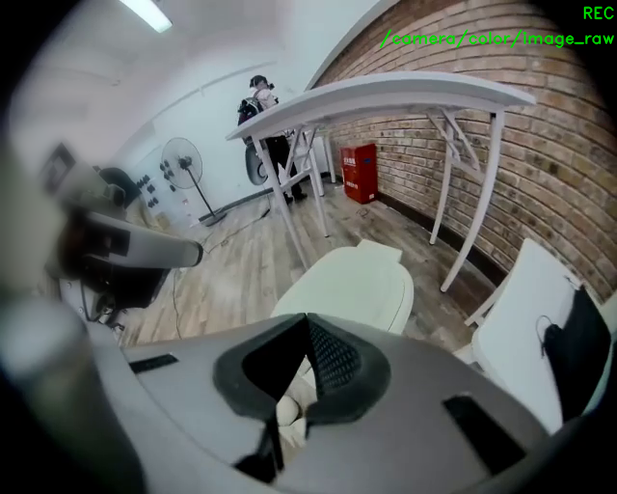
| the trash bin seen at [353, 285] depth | 0.266 metres |
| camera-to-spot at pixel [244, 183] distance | 2.284 metres |
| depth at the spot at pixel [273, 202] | 2.034 metres |
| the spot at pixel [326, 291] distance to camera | 0.271 metres |
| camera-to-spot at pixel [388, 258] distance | 0.292 metres |
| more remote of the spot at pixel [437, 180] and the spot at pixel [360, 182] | The spot at pixel [360, 182] |
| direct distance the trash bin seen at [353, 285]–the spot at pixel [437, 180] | 0.897 metres |
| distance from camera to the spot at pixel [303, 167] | 0.708 metres |
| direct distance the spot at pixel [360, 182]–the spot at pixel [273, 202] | 1.279 metres |
